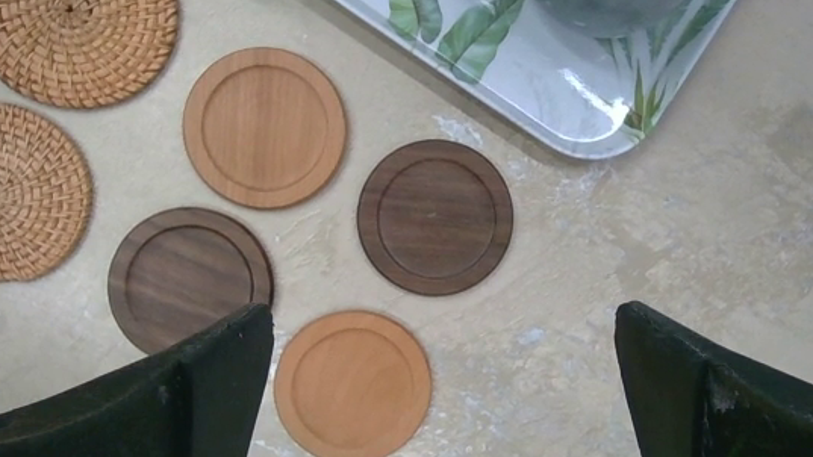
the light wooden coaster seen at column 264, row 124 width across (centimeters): 9.0
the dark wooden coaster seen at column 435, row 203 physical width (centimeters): 8.9
